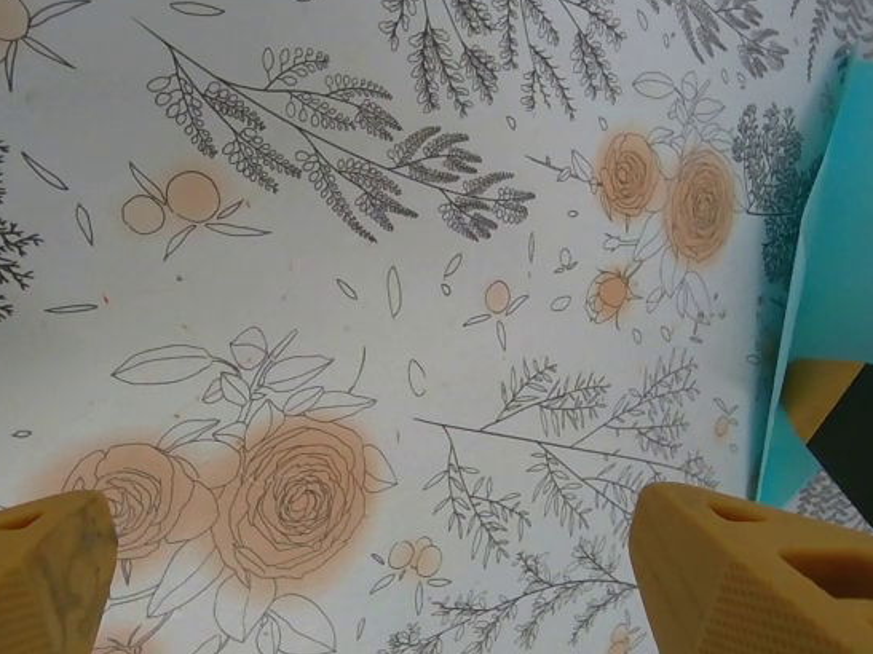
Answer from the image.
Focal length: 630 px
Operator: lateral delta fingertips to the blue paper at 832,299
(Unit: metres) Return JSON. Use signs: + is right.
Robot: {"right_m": 0.182}
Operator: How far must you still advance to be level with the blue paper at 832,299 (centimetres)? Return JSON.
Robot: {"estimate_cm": 15.0}
